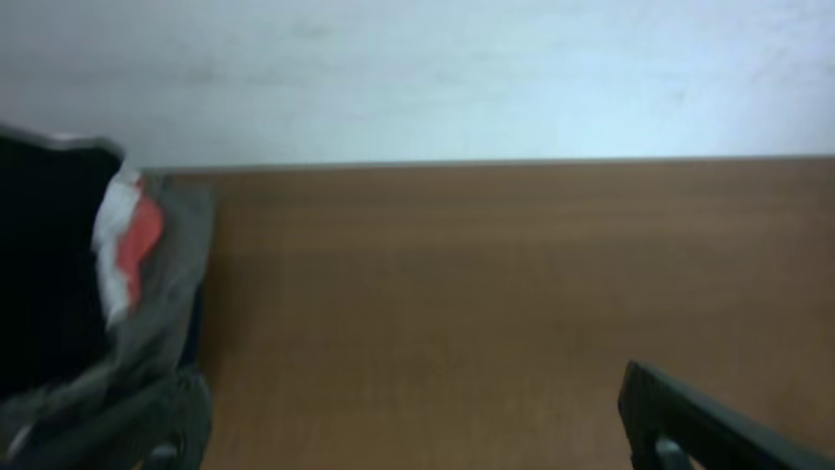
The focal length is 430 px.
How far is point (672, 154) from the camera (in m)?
0.606
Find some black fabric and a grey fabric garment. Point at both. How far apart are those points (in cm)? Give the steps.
Black fabric: at (54, 184), depth ≈ 28.8 cm
Grey fabric garment: at (149, 337), depth ≈ 29.5 cm
Difference across the image ≈ 12.3 cm
Depth difference = 29.5 - 28.8 = 0.7 cm
Straight-line distance = sqrt(difference across the image^2 + depth difference^2) = sqrt(12.3^2 + 0.7^2) = 12.3 cm
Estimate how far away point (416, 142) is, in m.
0.552
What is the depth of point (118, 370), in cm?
28.8
